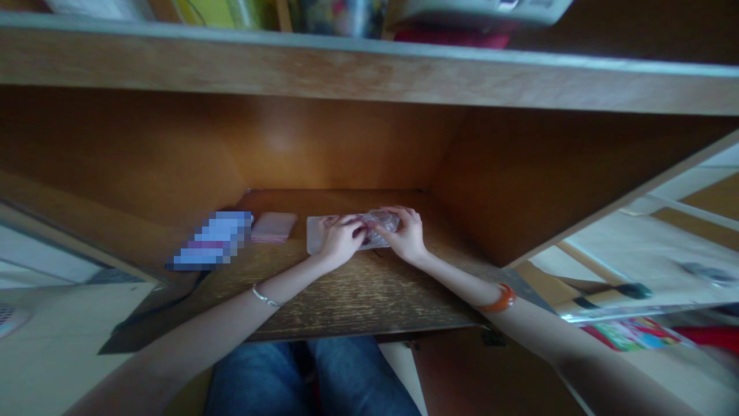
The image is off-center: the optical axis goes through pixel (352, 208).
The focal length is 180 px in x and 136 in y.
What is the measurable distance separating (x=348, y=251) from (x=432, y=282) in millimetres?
159

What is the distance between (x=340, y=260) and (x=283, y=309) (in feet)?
0.386

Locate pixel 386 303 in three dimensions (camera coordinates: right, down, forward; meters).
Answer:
(0.051, 0.188, 0.276)

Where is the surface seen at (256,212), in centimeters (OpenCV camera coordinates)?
(-23.6, 1.1, 45.2)

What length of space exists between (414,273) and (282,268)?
0.230 meters

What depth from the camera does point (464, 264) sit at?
349 millimetres

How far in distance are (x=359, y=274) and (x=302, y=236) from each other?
0.156 m

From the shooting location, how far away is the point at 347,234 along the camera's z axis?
0.307 meters

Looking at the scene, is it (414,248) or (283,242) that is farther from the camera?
(283,242)

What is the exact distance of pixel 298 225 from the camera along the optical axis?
0.421m

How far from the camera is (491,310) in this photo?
0.247 metres

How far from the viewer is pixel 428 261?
285mm

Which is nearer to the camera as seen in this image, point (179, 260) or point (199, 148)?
point (179, 260)

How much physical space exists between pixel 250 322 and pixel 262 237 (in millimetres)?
188

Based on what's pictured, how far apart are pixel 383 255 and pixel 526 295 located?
23.6cm

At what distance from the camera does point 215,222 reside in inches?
13.31

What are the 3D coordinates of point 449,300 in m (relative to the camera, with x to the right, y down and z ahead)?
(0.148, 0.186, 0.283)

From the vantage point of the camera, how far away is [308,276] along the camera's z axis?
0.271m

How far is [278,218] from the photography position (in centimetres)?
42.7

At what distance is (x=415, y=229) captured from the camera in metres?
0.308
